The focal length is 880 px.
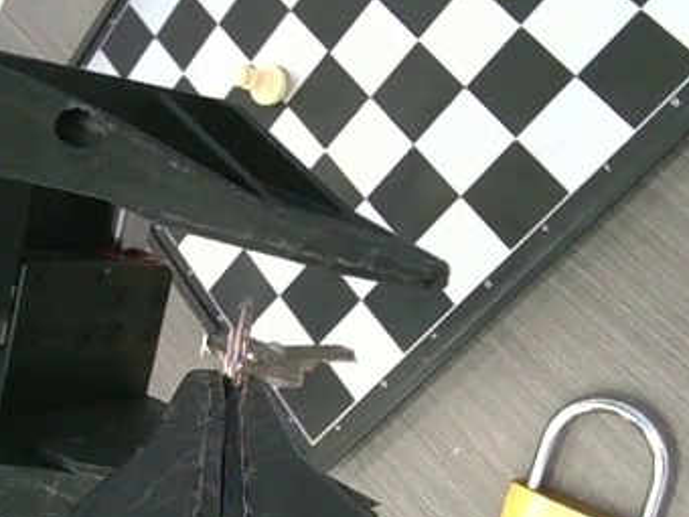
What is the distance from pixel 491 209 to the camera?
15.96 inches

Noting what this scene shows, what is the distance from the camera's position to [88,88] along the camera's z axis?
0.187m

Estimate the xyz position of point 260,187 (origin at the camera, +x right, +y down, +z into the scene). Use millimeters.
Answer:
(-18, -15, 184)

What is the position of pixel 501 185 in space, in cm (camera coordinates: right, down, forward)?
(6.8, -3.2, 40.3)

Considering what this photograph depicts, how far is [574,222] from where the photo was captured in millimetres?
386

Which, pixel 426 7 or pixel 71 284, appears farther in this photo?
pixel 426 7

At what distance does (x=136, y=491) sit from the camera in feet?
0.290

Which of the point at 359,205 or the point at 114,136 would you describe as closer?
the point at 114,136

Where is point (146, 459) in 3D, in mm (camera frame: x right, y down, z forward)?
(-23, 23, 99)

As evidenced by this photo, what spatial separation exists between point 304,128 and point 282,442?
36.6 centimetres

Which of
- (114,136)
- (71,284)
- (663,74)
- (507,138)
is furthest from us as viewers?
(507,138)

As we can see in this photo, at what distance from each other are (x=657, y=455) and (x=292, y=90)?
24.9 centimetres

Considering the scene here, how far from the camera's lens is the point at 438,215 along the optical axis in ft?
1.373

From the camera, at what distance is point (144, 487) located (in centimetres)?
9.0

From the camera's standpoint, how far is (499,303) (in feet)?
1.316

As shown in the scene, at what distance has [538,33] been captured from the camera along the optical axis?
397mm

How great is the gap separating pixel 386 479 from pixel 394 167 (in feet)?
0.518

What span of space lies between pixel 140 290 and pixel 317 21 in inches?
10.67

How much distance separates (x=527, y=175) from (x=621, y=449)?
0.410 ft

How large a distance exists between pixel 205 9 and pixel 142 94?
0.325 meters

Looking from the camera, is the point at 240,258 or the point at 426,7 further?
the point at 240,258

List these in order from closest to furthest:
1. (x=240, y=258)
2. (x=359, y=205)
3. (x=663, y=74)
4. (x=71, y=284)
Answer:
(x=71, y=284)
(x=663, y=74)
(x=359, y=205)
(x=240, y=258)

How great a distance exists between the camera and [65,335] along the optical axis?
209mm
